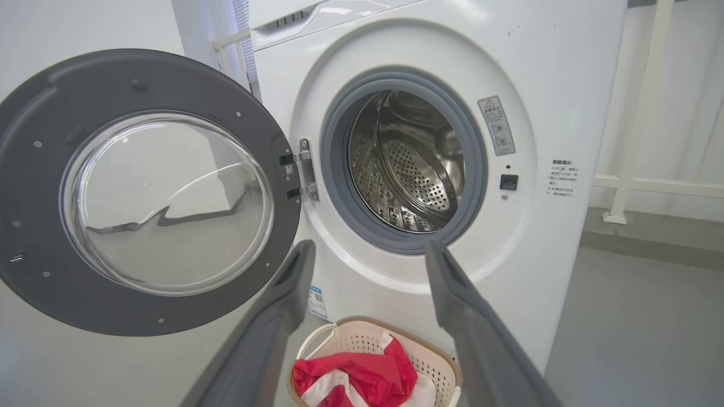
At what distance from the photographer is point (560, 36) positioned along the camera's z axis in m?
0.280

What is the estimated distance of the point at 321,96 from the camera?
496 mm

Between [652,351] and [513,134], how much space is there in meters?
0.621

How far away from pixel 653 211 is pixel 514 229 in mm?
918

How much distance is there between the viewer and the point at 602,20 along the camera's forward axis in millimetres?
258

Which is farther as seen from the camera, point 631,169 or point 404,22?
point 631,169

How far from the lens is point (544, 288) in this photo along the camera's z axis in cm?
37.7

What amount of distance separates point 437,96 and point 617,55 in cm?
19.1

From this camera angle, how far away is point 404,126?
0.759 metres

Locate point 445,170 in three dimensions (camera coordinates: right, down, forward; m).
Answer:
(0.220, -0.078, 0.741)

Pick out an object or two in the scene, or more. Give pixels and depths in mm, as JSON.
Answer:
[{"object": "white railing", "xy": [633, 180], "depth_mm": 812}]

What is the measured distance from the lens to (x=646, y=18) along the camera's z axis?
0.690 meters

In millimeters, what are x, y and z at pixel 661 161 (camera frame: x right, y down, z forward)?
(914, -117, 815)

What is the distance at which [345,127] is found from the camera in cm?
54.0

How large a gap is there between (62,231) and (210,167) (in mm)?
194

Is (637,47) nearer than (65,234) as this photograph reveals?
No

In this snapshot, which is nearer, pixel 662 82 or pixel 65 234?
pixel 65 234

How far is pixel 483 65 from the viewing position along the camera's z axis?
0.339 m
